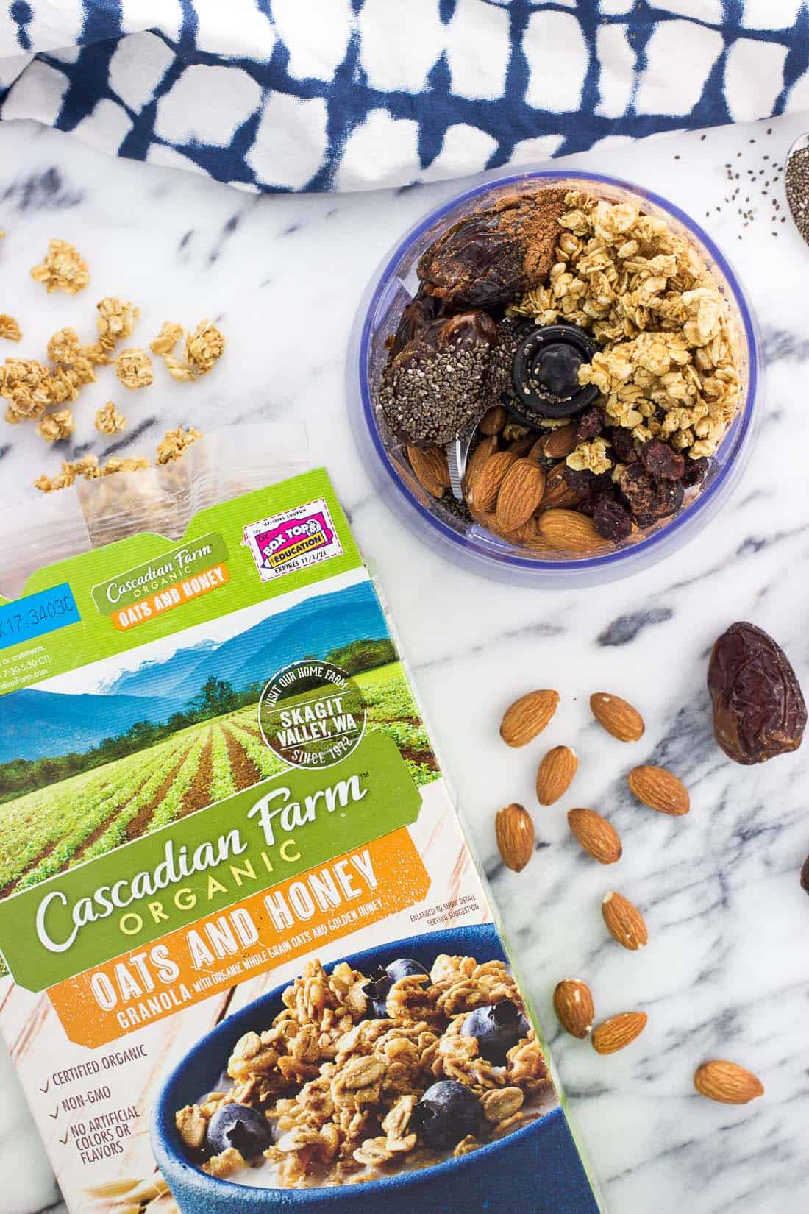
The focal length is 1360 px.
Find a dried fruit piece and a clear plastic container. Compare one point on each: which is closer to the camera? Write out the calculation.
Dried fruit piece: pixel (494, 251), depth: about 41.4 cm
Clear plastic container: pixel (471, 534), depth: about 45.6 cm
Depths: 41.4 < 45.6
Answer: dried fruit piece
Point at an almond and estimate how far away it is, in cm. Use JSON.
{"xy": [519, 494], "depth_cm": 42.8}
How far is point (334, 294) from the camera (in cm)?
47.1
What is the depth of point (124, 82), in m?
0.454
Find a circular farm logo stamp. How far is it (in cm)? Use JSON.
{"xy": [312, 714], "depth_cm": 41.3}
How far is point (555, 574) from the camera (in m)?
0.463
